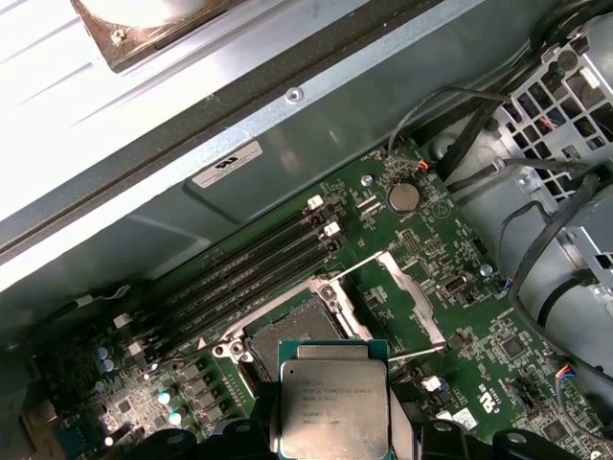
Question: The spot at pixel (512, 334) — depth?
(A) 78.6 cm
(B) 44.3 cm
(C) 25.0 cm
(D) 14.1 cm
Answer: C

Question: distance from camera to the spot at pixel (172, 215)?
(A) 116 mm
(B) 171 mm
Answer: B

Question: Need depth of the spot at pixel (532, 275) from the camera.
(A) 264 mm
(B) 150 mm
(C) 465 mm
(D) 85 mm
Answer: A

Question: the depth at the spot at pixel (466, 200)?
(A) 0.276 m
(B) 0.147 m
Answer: A

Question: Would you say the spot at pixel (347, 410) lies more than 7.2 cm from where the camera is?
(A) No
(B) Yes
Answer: B

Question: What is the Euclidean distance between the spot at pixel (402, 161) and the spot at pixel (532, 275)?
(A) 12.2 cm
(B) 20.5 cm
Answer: A

